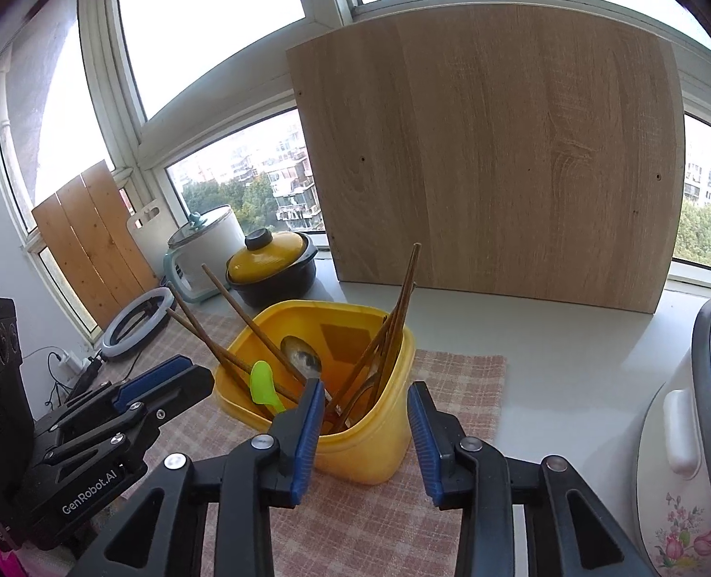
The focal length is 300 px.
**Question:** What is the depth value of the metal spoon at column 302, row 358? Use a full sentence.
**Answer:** From where the picture was taken, the metal spoon at column 302, row 358 is about 27.1 cm away.

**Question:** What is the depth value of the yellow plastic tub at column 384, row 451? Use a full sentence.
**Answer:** From where the picture was taken, the yellow plastic tub at column 384, row 451 is about 19.2 cm away.

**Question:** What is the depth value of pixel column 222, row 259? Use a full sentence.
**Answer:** From where the picture was taken, pixel column 222, row 259 is about 58.2 cm away.

